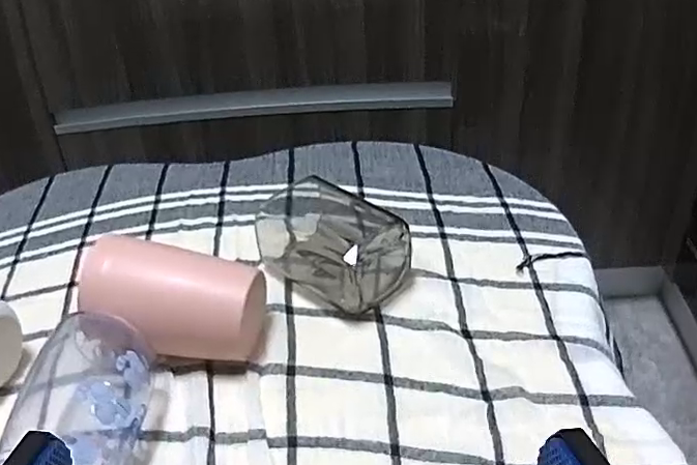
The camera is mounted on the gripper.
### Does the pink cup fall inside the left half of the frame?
yes

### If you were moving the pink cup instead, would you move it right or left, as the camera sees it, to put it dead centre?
right

